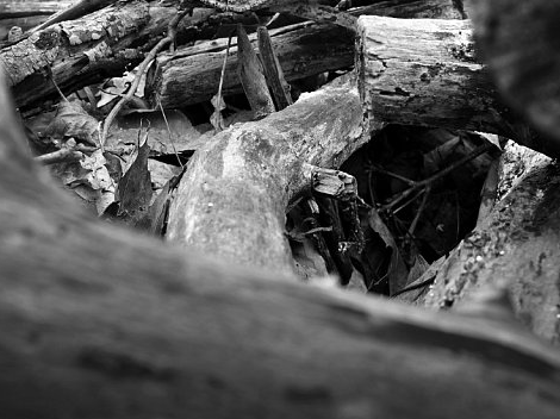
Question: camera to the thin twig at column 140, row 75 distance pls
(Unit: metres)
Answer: around 0.972m

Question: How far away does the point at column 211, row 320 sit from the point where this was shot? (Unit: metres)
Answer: around 0.455m

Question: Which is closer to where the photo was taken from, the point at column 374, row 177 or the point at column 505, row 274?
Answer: the point at column 505, row 274

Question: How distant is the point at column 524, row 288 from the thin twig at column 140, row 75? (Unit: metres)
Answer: around 0.470m

